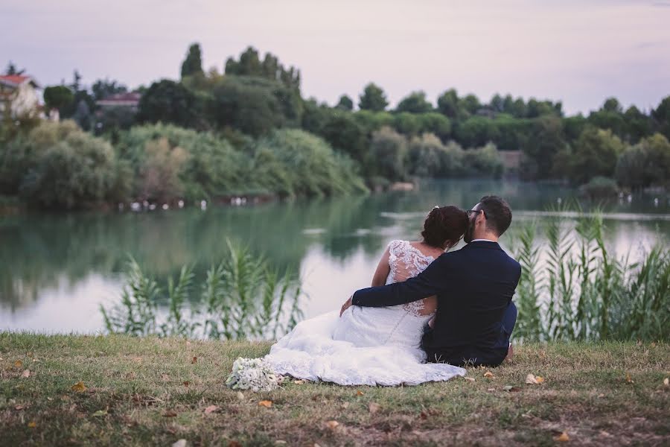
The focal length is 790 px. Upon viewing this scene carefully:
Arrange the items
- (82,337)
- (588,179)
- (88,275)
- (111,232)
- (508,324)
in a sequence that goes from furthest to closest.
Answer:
(588,179)
(111,232)
(88,275)
(82,337)
(508,324)

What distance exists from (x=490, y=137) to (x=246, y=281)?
62607mm

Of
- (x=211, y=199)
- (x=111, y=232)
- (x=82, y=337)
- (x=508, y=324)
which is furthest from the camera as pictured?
(x=211, y=199)

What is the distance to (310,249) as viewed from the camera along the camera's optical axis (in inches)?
764

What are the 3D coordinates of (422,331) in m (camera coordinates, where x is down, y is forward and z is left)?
(0.59, 4.32, -0.48)

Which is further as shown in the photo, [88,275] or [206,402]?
[88,275]

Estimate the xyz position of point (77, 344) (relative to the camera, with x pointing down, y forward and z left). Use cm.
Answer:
(80, 526, 171)

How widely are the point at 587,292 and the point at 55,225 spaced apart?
19.8m

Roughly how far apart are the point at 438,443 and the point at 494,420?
13.3 inches

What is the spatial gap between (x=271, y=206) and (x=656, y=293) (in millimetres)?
27211

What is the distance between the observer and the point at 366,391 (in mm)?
3689

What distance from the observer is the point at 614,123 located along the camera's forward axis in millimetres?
51156

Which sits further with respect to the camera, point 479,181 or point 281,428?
point 479,181

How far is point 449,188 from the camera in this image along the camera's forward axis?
149 ft

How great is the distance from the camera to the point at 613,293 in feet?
23.5

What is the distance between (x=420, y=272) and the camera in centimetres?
417

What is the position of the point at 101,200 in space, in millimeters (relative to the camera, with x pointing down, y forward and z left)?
(-855, 28859, 8510)

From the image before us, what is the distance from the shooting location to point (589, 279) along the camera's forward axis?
737cm

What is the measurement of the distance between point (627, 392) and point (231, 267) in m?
6.77

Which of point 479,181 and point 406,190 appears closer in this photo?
point 406,190

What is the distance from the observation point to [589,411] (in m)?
3.19

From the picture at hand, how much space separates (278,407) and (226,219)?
24.1 metres

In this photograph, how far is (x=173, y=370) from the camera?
13.9 ft
